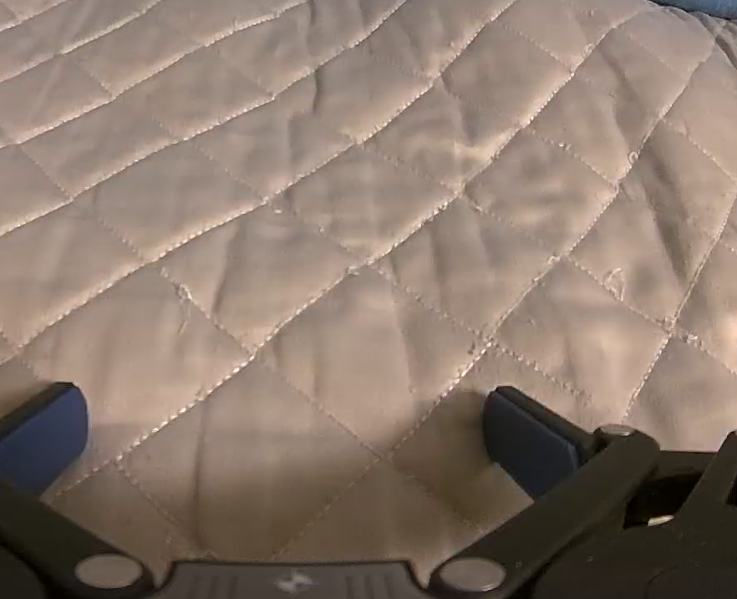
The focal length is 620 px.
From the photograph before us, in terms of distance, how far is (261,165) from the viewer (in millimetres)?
221

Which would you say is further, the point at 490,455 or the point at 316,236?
the point at 316,236

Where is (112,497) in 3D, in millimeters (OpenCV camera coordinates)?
(-61, 50, 139)

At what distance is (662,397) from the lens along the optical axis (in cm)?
18.0

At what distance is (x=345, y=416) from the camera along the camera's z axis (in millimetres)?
164

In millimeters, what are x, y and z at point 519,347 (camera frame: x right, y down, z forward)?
(46, 15, 185)

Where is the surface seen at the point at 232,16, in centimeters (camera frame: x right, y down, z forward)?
(-6.5, -13.9, 27.9)

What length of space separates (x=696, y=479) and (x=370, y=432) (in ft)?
0.306

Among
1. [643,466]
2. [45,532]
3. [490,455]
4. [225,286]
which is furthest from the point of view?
[225,286]

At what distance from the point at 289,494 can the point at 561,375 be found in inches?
3.44

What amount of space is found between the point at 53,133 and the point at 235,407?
140 millimetres

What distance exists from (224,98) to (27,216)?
0.095m

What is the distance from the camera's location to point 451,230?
21.3 cm

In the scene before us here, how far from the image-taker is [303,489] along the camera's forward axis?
15.0 centimetres

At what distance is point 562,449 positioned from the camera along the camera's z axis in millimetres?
106

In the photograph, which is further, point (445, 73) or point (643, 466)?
point (445, 73)

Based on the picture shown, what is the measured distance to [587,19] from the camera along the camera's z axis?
293mm

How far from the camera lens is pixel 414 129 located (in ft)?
0.799

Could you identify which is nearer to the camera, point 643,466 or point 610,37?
point 643,466

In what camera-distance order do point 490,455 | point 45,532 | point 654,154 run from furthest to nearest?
point 654,154, point 490,455, point 45,532

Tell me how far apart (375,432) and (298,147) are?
11.7cm

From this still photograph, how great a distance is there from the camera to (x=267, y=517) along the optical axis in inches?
5.65

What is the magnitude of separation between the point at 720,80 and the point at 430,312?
255 mm
